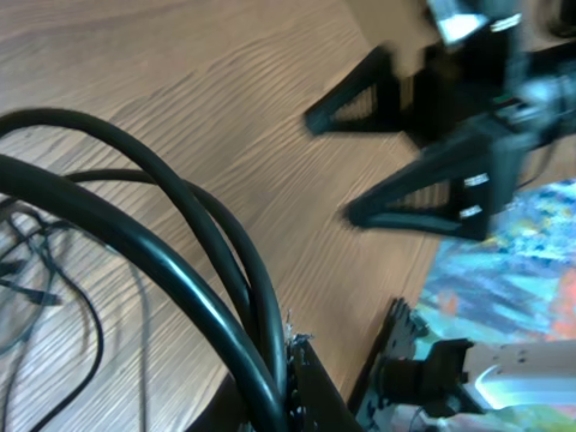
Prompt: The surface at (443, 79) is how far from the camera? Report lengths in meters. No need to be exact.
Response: around 0.24 m

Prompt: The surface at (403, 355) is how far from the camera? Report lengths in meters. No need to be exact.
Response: around 0.63 m

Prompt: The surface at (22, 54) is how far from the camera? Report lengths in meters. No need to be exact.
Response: around 0.36 m

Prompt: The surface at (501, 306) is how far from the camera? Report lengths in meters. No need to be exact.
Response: around 1.12 m

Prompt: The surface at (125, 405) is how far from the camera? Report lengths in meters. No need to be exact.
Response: around 0.36 m

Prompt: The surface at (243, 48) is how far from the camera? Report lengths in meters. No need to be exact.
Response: around 0.58 m

